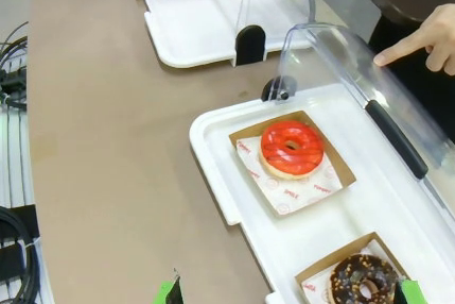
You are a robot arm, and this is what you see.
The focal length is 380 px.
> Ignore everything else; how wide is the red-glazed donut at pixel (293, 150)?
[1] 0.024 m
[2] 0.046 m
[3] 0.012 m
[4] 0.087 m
[4]
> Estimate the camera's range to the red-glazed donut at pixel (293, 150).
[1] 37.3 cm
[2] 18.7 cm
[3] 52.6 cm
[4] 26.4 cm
[3]
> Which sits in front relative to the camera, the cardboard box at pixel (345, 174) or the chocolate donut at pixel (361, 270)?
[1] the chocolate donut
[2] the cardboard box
[1]
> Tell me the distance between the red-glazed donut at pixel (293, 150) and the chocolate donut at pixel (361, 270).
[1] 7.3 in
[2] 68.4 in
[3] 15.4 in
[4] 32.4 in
[1]
